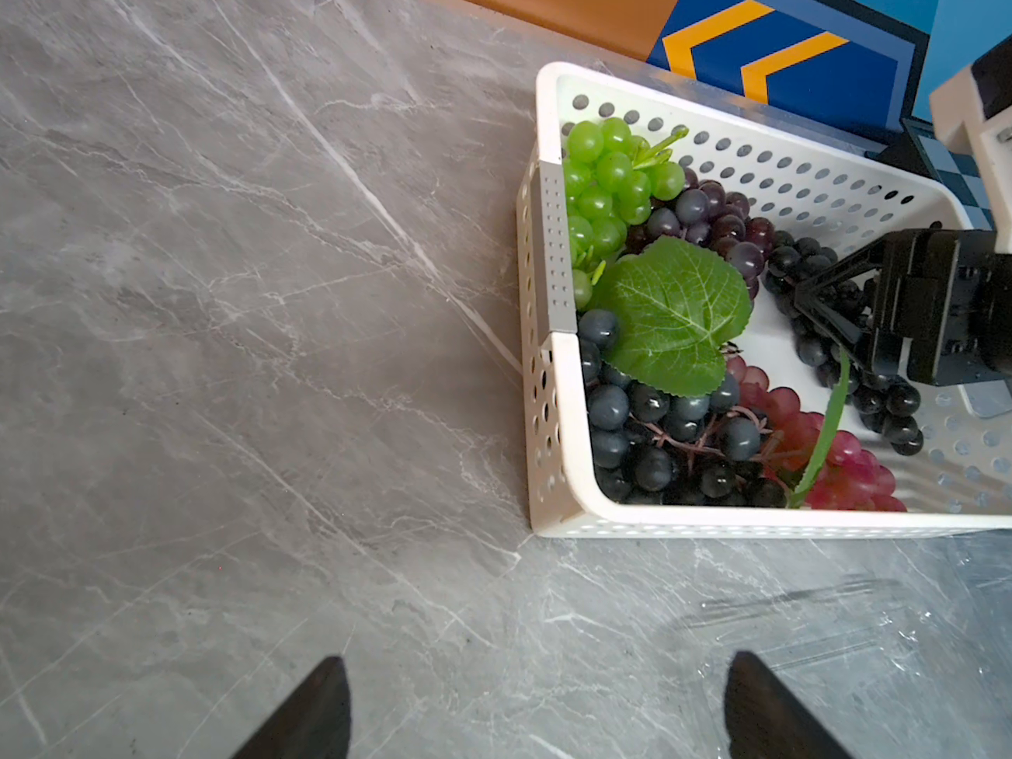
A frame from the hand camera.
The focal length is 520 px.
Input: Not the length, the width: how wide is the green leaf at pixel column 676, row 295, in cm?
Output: around 6.4cm
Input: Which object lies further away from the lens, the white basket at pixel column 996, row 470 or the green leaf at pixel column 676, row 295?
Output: the white basket
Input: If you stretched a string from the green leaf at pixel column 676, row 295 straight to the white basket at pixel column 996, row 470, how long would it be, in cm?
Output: around 22.6cm
